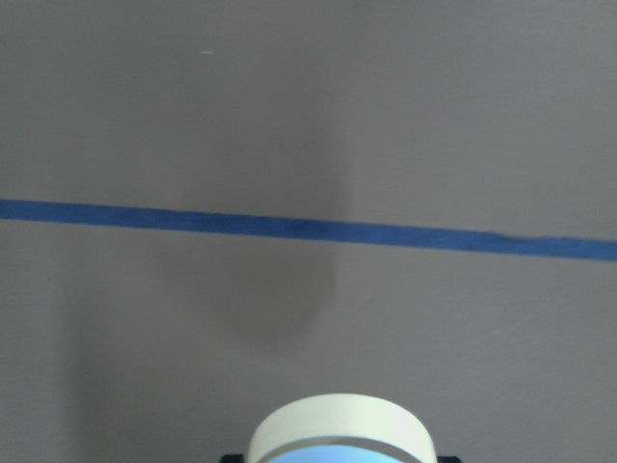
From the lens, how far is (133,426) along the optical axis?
0.746ft

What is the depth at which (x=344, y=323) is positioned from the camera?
21.6 cm

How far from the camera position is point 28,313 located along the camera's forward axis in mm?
219

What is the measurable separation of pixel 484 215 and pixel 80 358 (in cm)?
20.7

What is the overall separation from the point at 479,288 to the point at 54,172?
0.206 m

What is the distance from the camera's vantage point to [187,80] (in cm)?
20.0

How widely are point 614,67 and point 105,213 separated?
23.8cm

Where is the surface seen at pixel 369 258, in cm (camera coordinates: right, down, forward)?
(2.8, 1.1, 21.0)

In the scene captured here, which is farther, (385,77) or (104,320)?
(104,320)

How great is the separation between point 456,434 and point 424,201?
0.387 feet

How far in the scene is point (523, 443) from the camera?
222 millimetres

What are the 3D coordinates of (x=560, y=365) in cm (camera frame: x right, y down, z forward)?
(12.1, 6.3, 21.6)

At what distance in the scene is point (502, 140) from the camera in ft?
0.657

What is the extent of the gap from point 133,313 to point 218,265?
0.049m

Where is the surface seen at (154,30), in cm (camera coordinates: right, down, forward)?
(-6.8, -9.0, 19.7)

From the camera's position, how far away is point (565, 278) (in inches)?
8.22

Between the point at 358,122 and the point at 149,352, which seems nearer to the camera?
the point at 358,122

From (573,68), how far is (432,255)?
10.1 cm

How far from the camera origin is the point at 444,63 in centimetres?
19.6

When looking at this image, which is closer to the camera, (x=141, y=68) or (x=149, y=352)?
(x=141, y=68)

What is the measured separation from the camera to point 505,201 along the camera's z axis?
20.4 cm
